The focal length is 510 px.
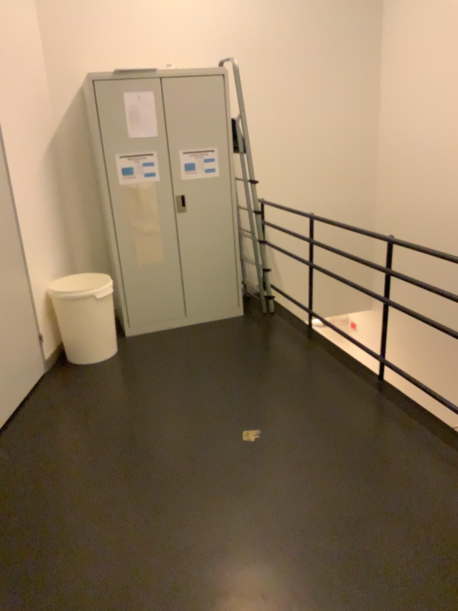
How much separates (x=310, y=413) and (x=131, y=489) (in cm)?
105

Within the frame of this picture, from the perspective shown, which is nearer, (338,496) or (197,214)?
(338,496)

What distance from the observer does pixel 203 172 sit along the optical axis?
3.87 metres

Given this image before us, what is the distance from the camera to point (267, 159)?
4539 mm

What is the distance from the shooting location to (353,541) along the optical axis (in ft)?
6.37

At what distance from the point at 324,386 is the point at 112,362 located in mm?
1508

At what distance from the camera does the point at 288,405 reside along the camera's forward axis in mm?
2906

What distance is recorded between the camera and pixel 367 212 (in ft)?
16.3

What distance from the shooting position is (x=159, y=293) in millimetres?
4043

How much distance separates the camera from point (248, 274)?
4.26 m

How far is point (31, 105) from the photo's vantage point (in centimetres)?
344

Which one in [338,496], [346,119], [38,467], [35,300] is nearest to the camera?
[338,496]

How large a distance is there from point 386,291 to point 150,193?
186cm

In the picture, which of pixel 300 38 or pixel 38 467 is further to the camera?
pixel 300 38

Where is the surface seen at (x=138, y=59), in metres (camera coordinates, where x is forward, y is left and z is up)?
(3.96, 0.69, 1.85)

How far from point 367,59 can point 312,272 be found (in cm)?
215

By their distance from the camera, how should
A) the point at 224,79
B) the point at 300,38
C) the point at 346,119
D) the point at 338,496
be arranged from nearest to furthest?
the point at 338,496, the point at 224,79, the point at 300,38, the point at 346,119

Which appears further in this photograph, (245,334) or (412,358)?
(412,358)

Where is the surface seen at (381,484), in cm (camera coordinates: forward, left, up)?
(224, -67, -81)

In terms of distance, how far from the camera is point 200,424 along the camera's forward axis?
9.10 ft

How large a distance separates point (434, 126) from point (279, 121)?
127 centimetres

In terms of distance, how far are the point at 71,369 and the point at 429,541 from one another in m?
2.50

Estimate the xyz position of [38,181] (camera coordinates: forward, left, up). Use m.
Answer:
(3.60, 1.34, 0.83)
